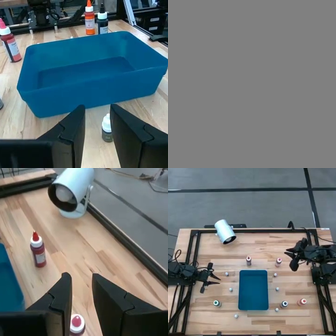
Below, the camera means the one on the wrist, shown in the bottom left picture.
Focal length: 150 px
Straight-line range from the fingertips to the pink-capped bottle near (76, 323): 162 millimeters.
